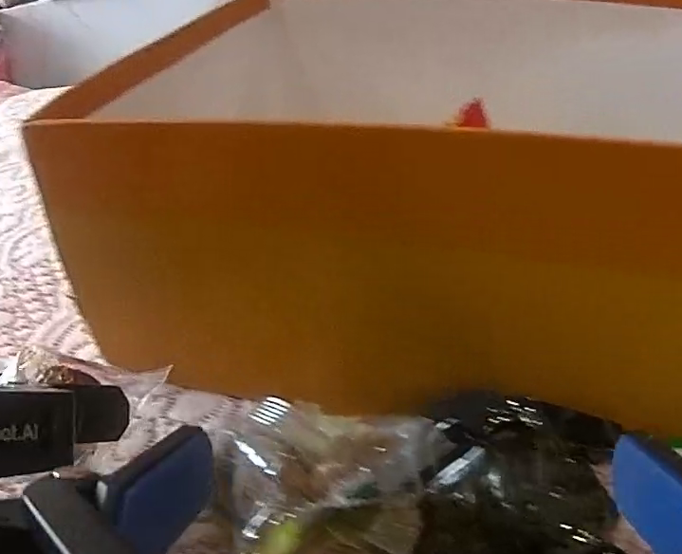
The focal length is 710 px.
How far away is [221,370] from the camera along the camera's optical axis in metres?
0.268

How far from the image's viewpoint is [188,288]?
0.812 ft

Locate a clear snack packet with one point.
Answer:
(322,473)

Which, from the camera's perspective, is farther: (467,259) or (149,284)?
(149,284)

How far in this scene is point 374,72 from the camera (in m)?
0.396

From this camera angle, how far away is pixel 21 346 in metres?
0.322

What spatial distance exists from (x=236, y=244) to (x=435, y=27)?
0.675 feet

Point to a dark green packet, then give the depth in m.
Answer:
(520, 512), 0.188 m

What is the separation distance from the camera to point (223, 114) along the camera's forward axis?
362 mm

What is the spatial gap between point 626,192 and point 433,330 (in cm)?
7.6

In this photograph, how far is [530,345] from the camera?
20.9 centimetres

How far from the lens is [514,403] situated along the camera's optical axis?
216 mm

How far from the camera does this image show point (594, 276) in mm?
187

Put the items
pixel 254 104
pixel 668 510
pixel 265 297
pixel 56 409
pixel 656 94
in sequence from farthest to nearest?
pixel 254 104, pixel 656 94, pixel 265 297, pixel 56 409, pixel 668 510

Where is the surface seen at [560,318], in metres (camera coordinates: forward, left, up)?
(0.199, -0.063, -0.012)

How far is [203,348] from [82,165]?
81 millimetres

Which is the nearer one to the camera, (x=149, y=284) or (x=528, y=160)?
(x=528, y=160)

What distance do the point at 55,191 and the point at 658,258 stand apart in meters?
0.203

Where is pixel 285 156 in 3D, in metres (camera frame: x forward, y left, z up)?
(0.201, 0.016, 0.034)
